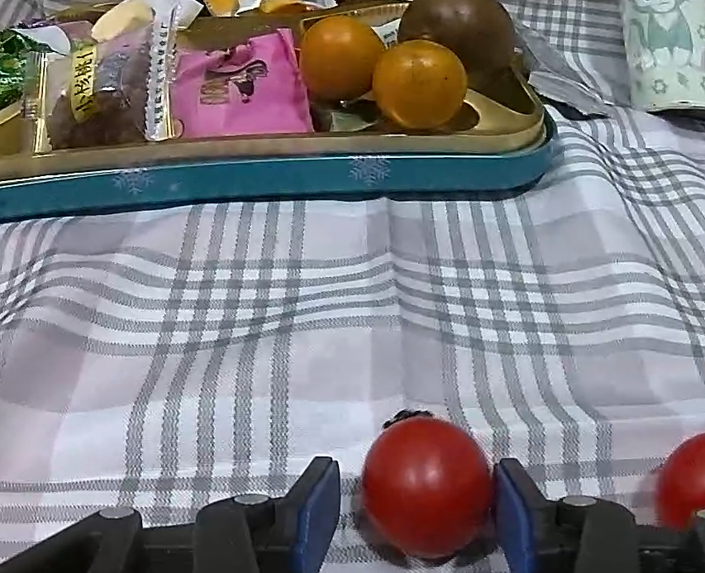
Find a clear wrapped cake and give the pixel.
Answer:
(97, 92)

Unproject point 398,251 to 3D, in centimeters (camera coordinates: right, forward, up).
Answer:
(1.8, 23.5, 1.3)

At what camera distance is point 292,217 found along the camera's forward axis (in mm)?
247

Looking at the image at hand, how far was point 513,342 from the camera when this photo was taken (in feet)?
0.673

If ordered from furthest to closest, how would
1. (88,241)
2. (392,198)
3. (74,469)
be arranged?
(392,198), (88,241), (74,469)

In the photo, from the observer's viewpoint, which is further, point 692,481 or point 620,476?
point 620,476

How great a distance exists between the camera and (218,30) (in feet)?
0.945

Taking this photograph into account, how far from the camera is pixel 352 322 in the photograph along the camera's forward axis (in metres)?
0.201

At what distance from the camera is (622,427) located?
174 millimetres

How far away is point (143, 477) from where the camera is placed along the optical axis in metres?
0.159

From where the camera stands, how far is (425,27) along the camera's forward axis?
10.79 inches

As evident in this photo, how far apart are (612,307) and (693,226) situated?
85 mm

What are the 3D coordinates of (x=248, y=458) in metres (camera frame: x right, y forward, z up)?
(-0.030, 0.166, -0.048)

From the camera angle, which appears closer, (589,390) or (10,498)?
(10,498)

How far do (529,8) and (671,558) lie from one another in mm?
409

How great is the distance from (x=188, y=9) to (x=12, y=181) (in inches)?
5.15

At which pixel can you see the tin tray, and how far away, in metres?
(250, 179), 0.246 metres

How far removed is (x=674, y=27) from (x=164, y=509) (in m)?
0.371

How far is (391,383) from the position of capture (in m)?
0.185
